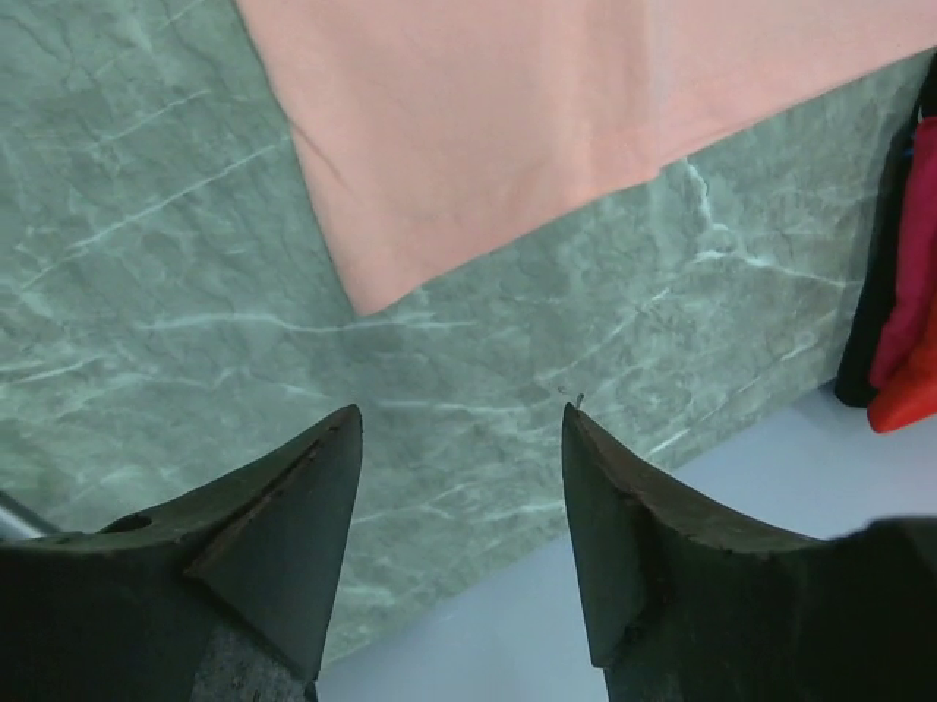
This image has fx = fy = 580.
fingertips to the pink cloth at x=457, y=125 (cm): 11.4
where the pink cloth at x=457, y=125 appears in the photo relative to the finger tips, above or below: above
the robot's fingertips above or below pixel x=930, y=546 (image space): above
